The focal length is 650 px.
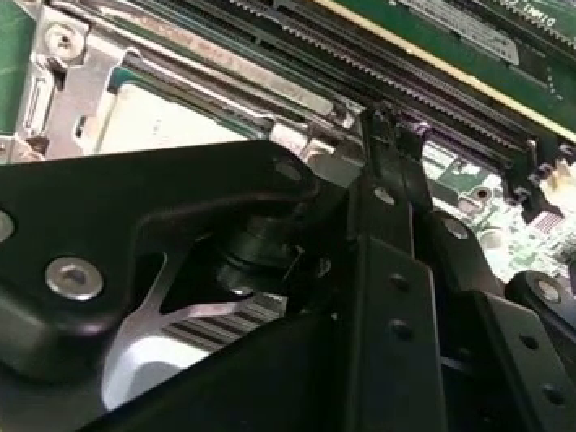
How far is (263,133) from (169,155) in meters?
0.062

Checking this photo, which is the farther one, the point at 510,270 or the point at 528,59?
the point at 510,270

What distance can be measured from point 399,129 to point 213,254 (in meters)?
0.065

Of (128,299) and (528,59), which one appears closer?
(128,299)

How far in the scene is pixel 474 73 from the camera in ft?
0.374

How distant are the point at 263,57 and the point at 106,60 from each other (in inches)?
1.48

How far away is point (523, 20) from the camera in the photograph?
13.5 centimetres

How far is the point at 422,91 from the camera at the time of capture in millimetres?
151

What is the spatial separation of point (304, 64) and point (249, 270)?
5.9 cm

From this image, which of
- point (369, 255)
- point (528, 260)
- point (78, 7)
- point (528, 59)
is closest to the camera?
point (369, 255)

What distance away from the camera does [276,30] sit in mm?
147

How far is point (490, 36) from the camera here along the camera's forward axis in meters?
0.125

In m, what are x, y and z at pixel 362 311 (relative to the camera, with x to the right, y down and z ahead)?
(0.010, 0.012, 0.084)

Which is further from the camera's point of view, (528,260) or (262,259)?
(528,260)

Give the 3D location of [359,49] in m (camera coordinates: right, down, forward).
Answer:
(0.016, -0.038, 0.144)

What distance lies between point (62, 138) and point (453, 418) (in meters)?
0.132

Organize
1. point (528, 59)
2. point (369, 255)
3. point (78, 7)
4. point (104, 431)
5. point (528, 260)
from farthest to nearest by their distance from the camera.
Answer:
1. point (528, 260)
2. point (78, 7)
3. point (528, 59)
4. point (369, 255)
5. point (104, 431)

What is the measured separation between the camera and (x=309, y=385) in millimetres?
80

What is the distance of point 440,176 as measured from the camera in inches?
6.77

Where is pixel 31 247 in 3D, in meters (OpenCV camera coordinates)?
(-0.029, 0.004, 0.076)

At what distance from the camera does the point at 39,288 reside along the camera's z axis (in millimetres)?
72

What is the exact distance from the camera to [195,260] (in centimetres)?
11.2

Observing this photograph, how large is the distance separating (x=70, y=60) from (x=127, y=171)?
76 millimetres
